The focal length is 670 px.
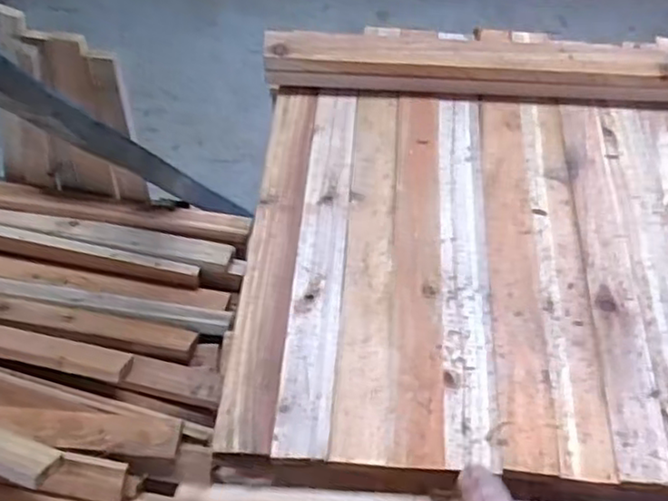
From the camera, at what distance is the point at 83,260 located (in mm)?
968

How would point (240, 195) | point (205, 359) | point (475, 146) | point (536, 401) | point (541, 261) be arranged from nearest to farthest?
point (536, 401), point (541, 261), point (475, 146), point (205, 359), point (240, 195)

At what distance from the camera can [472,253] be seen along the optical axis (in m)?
0.593

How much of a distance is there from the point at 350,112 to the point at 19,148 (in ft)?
1.785

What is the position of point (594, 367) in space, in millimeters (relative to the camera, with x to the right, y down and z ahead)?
(207, 93, 536)

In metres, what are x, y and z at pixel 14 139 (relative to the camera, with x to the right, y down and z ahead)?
(-0.452, -0.157, 0.952)

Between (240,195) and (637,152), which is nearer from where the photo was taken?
(637,152)

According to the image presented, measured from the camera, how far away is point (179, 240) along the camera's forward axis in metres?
0.980

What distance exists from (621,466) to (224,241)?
2.112ft

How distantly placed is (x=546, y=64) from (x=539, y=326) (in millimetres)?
293

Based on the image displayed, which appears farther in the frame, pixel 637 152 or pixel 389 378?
pixel 637 152

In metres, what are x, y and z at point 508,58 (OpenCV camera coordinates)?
(0.179, -0.197, 0.692)

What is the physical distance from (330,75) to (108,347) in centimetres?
45.4

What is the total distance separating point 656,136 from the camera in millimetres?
687

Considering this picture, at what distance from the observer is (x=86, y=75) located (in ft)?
2.834

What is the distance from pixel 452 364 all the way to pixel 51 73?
63.6 cm

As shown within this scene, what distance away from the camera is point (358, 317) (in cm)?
55.4

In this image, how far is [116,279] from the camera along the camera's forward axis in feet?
3.160

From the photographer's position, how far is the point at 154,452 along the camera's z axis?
2.556 feet

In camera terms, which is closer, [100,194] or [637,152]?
[637,152]

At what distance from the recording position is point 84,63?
853 millimetres

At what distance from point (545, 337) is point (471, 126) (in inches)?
9.40

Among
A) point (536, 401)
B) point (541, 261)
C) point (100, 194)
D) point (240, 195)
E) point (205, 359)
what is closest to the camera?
point (536, 401)
